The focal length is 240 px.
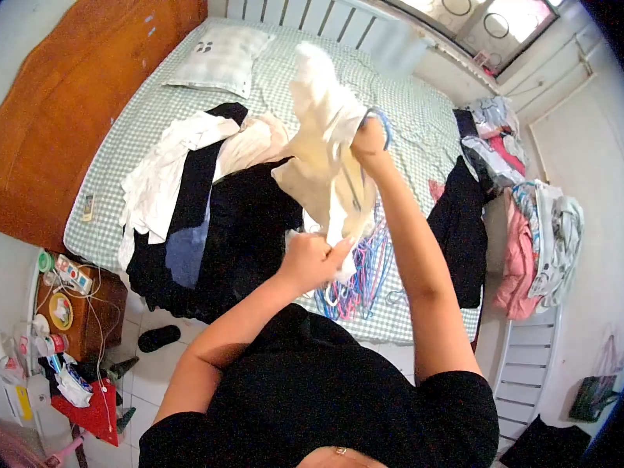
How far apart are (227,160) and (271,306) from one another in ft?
1.958

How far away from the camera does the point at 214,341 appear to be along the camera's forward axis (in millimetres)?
316

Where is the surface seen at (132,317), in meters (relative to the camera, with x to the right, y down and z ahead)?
(-0.942, 0.456, 0.960)

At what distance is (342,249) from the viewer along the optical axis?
13.29 inches

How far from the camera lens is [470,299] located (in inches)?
41.75

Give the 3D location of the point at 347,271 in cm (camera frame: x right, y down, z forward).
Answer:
(11.8, 12.5, 78.5)

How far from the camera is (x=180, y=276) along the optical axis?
2.288 ft

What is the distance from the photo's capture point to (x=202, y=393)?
0.221m

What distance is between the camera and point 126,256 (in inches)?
26.57

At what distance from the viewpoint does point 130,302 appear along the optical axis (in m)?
0.983

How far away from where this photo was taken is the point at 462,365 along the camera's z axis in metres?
0.220

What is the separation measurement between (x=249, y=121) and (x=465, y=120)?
1.551 m

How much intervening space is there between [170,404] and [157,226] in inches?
25.29

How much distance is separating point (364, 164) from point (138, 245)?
78.8 cm

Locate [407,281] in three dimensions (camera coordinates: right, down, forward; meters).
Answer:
(0.152, 0.074, 0.357)

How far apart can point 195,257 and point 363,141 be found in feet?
2.038

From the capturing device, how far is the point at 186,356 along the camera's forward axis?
1.020 feet

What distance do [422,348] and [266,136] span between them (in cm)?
84.3
